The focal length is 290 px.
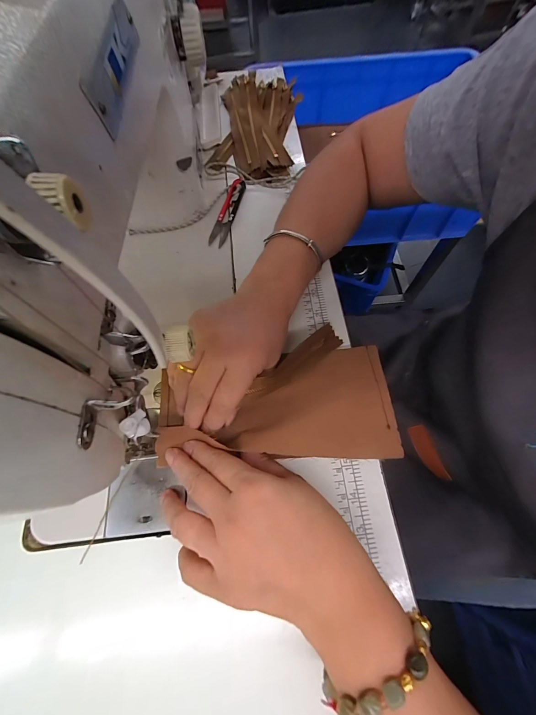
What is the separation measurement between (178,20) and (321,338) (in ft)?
1.071

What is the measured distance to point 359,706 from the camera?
0.493ft

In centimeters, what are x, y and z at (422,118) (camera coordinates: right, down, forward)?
(13.5, -20.9, 25.4)

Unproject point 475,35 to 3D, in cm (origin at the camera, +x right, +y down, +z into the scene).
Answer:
(118.8, -184.3, 166.1)

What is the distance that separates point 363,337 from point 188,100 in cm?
42.1

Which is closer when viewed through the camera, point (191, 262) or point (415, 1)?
point (191, 262)

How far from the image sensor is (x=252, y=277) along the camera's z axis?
259mm

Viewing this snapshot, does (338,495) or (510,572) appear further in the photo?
(510,572)

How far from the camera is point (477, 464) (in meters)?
0.281

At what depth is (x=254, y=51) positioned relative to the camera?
6.200 ft

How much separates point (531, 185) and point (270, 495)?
0.961 ft

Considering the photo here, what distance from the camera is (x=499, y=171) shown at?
23.0 centimetres

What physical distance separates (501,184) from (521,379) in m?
0.157

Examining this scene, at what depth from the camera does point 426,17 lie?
69.26 inches

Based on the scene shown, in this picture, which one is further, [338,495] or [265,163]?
[265,163]

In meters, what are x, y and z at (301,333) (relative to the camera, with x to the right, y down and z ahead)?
(0.034, -0.025, 0.301)

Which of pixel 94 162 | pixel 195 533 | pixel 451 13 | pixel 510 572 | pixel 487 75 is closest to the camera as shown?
pixel 94 162

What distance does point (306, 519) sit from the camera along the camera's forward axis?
186 mm

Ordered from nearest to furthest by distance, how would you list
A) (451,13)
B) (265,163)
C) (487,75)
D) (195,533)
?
(195,533) < (487,75) < (265,163) < (451,13)

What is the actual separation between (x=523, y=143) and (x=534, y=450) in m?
0.219

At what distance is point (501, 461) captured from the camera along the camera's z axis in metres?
0.225

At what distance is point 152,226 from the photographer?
1.155 ft

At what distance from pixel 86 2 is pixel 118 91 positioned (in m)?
0.033
